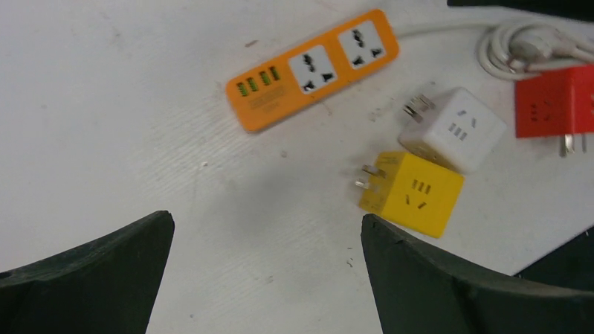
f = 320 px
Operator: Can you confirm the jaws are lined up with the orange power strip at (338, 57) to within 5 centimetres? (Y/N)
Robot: N.
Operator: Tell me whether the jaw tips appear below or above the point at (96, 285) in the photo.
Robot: Above.
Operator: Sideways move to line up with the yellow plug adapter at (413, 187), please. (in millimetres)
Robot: Right: 118 millimetres.
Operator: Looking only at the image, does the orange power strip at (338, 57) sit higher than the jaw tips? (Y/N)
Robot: Y.
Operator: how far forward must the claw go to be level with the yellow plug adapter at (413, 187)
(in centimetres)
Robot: Roughly 8.5 centimetres.
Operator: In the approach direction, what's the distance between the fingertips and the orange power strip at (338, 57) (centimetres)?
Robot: Roughly 18.4 centimetres.
